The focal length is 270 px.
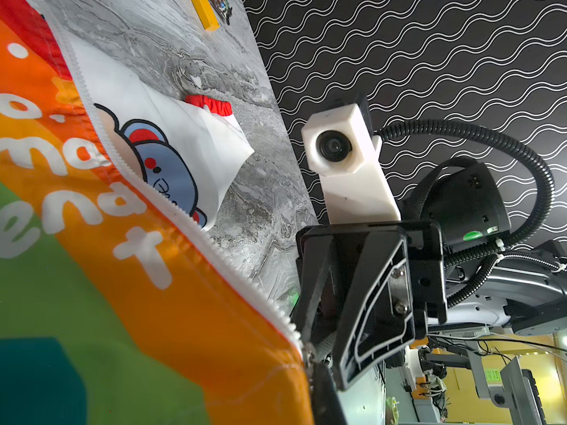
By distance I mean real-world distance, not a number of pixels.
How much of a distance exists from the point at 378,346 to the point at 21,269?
0.166 m

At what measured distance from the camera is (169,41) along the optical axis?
1.251 feet

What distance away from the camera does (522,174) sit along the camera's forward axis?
53.7 centimetres

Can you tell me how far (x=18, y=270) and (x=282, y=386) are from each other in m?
0.116

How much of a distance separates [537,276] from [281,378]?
40.4cm

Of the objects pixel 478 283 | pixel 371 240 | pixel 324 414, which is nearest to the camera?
pixel 324 414

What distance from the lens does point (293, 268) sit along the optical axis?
0.552m

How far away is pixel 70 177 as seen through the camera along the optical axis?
5.88 inches

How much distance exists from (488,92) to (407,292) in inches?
23.10

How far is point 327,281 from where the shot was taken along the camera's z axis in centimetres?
17.5

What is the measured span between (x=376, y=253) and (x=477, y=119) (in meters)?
0.583

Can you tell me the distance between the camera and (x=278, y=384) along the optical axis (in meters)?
0.074

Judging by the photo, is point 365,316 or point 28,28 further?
point 28,28

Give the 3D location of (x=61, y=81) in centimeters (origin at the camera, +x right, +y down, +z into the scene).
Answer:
(-13.8, -7.7, 18.2)

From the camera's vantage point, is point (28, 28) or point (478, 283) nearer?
point (28, 28)

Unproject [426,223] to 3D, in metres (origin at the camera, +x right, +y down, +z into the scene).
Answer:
(0.095, 0.007, 0.168)

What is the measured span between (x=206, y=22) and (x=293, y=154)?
0.317 meters

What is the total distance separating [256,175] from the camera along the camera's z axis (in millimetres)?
506

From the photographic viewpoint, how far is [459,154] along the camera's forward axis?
22.81 inches

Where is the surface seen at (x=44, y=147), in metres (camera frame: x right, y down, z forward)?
(-0.125, -0.032, 0.154)

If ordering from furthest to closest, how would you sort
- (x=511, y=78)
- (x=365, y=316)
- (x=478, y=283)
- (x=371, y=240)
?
(x=511, y=78), (x=478, y=283), (x=371, y=240), (x=365, y=316)

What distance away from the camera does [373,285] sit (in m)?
0.136
